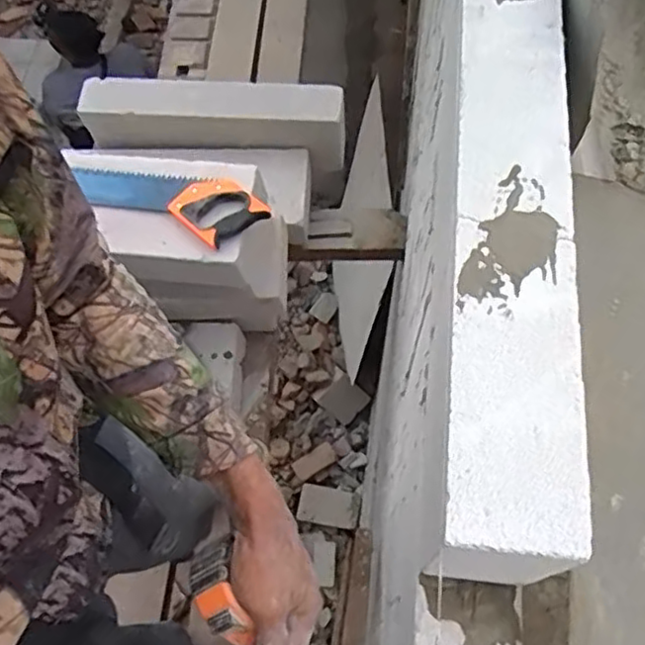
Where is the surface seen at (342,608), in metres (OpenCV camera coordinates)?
(0.040, 0.564, 1.330)

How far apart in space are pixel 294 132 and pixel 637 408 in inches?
44.22

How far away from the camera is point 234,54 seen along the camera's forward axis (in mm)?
1858

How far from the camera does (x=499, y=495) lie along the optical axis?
0.48m

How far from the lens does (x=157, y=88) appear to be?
165.8cm

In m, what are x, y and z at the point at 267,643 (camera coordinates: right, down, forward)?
(-0.041, 0.240, 0.505)

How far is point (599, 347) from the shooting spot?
0.66 m

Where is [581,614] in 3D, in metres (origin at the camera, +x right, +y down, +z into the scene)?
(0.222, 0.251, 0.580)

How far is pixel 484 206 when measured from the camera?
58.5 centimetres

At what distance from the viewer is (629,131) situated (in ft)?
3.35

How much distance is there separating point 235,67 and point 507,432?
5.214ft

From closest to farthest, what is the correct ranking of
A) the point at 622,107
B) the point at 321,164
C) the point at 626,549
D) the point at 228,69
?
the point at 626,549
the point at 622,107
the point at 321,164
the point at 228,69

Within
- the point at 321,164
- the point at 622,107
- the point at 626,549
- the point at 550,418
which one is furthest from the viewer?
the point at 321,164

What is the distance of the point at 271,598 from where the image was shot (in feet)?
1.62

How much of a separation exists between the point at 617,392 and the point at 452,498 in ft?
0.89

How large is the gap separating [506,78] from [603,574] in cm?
46.5

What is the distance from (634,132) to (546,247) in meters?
0.58

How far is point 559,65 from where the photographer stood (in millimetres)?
655

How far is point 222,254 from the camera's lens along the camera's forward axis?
1162mm

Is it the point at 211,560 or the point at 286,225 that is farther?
the point at 286,225

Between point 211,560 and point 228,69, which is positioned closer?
point 211,560

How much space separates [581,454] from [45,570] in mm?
372

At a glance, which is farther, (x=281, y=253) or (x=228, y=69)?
(x=228, y=69)
